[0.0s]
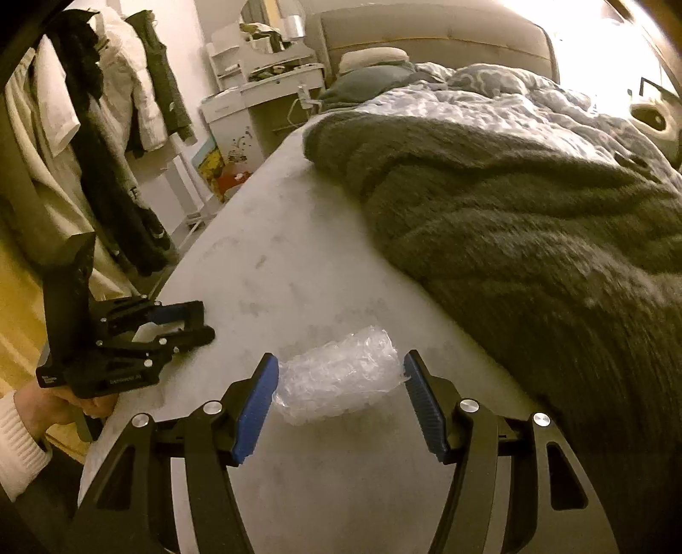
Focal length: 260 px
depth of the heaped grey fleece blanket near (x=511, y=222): 143 mm.
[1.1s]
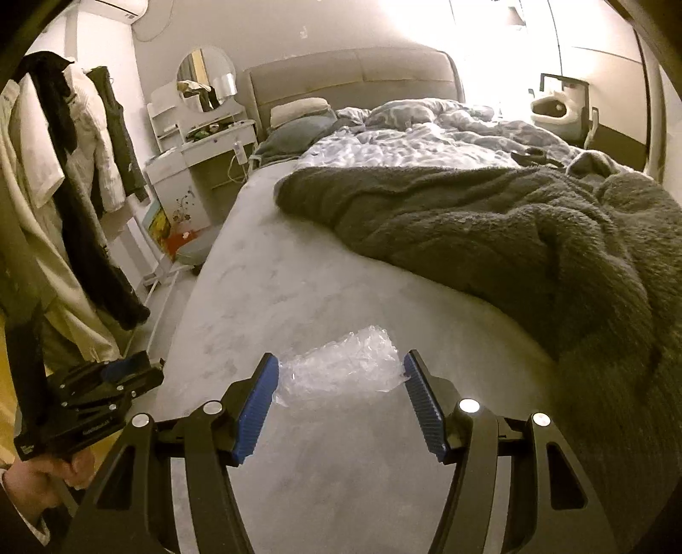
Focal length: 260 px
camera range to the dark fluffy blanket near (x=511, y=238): 204 mm.
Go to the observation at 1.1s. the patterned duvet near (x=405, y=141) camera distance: 853 mm.
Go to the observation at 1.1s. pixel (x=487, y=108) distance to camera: 1177 mm.
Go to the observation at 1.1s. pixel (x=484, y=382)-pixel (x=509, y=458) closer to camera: Pixel (x=509, y=458).
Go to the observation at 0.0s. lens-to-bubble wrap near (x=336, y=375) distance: 107 mm.
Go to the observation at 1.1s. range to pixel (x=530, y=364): 185 mm.
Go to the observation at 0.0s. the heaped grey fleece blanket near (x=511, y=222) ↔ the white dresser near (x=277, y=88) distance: 1527 mm.
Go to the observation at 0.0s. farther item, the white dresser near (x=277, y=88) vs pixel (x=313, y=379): The white dresser near (x=277, y=88).
